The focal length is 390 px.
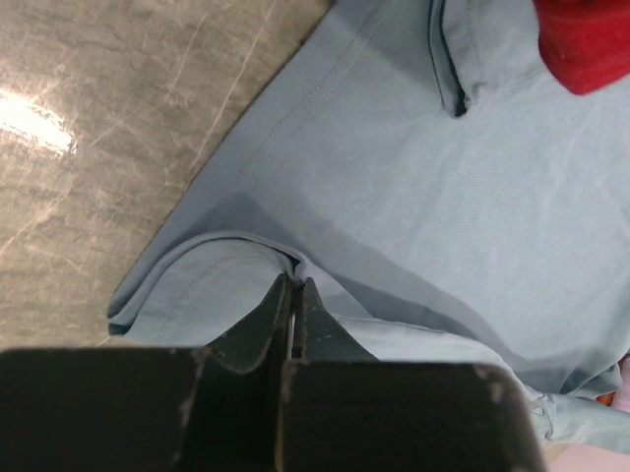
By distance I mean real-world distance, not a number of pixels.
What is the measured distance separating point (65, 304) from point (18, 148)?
0.080 meters

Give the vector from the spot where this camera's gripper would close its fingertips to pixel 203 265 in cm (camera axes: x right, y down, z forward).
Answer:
(-5.3, -0.4, 5.6)

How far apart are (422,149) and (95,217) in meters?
0.180

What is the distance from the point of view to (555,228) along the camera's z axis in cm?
33.3

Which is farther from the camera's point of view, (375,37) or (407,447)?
(375,37)

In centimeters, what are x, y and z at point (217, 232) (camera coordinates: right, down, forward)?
(-5.1, -0.3, 20.3)

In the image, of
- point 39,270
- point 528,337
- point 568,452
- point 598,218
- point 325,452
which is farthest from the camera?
point 568,452

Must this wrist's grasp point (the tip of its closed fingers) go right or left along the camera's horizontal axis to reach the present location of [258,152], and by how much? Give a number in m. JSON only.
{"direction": "left", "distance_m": 0.021}

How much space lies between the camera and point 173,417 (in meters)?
0.032

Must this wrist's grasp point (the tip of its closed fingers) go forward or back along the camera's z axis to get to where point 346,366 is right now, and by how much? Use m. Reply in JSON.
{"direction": "back", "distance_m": 0.116}

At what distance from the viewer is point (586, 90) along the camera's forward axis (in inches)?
4.37

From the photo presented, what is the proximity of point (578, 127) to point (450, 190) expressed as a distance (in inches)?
4.48

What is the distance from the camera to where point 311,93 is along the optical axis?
0.186 meters

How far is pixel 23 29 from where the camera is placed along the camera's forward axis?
0.439ft

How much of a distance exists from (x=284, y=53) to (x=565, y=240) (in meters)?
0.312

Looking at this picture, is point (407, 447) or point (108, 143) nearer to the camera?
point (407, 447)

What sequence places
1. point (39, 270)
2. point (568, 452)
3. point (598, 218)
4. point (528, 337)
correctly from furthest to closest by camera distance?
point (568, 452) → point (528, 337) → point (598, 218) → point (39, 270)

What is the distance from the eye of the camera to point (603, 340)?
0.502 m

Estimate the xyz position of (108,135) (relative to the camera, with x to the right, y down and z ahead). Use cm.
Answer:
(-8.6, -4.3, 16.1)

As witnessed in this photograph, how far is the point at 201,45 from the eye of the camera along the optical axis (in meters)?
0.157

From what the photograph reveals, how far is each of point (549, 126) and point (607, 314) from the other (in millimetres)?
339

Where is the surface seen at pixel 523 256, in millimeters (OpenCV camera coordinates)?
(183, 15, 334)

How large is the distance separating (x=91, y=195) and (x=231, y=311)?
0.090 m

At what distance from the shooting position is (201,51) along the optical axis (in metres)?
0.158

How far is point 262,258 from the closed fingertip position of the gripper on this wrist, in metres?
0.067

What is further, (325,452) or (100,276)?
(100,276)

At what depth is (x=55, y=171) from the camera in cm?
15.9
